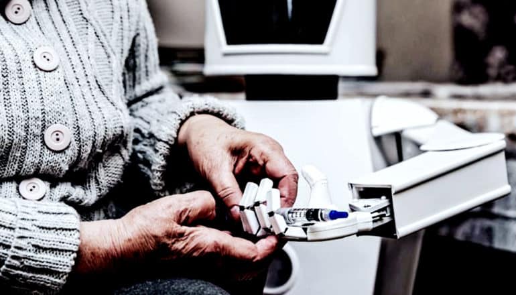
What does the screen stand measure lengthwise? I need it in mm. No need to be exact. Digits only.
=> 127
please estimate depth for the syringe
I need it in mm. No need to be exact. Digits only.
=> 847
